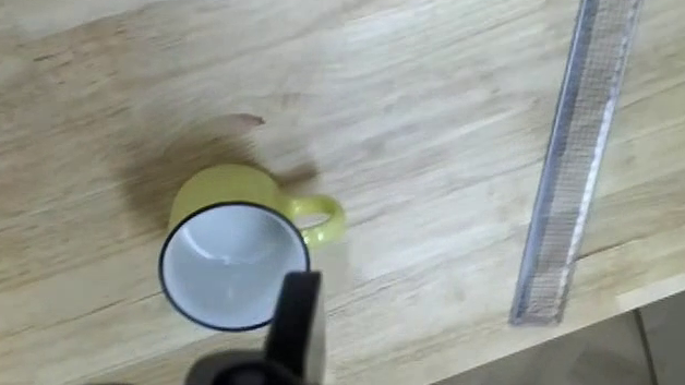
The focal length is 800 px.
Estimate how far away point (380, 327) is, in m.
0.665
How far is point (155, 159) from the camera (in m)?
0.564
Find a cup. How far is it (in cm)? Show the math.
Location: (236, 247)
Edge pixels: (214, 328), (272, 179)
Span in the image = sqrt((272 - 214)^2 + (328 - 179)^2) = 160 px
True span ≈ 10.8 cm
Distance = focal length * true span / span in the image = 800 * 10.8 / 160 = 54.0 cm
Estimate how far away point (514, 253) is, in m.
0.663
